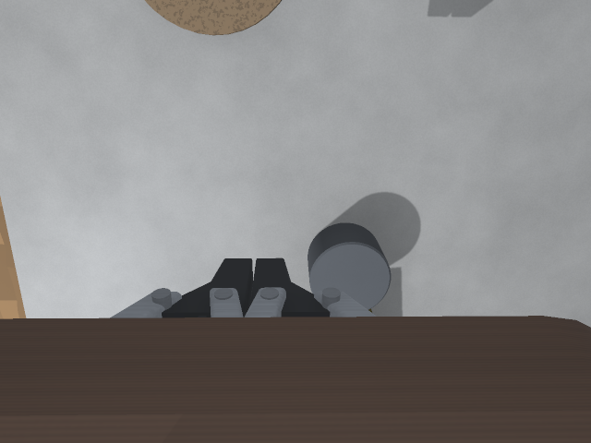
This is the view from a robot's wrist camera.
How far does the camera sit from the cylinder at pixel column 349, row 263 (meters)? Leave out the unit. 0.221
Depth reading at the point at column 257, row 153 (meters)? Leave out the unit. 0.231
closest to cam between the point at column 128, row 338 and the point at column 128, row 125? point at column 128, row 338
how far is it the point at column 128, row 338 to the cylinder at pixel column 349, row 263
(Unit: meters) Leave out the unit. 0.169
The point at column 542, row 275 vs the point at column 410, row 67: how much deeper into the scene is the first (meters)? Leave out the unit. 0.042
